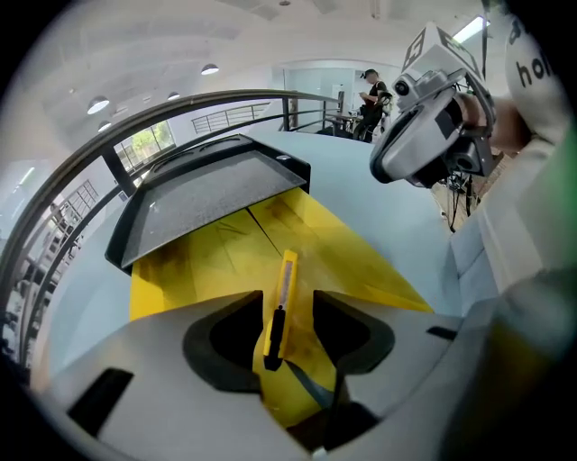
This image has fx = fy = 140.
Estimate how far from the lens the spot at column 300, row 284 is.
a. 5in
b. 2in
c. 1in
Answer:
a
what depth is the yellow utility knife @ column 281, row 307 at
a. 2in
b. 4in
c. 7in
Answer:
b
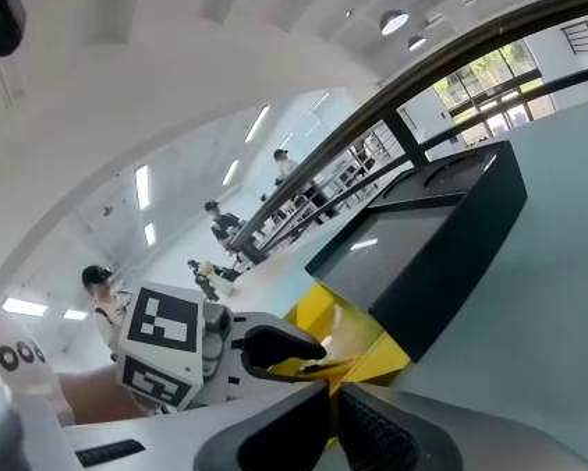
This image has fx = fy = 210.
Estimate how far from the lens the box @ column 340, row 330 is.
a. 3in
b. 6in
c. 4in
d. 10in
Answer:
d
what depth is the spot at column 151, row 259 at
a. 90in
b. 128in
c. 181in
d. 64in
Answer:
c
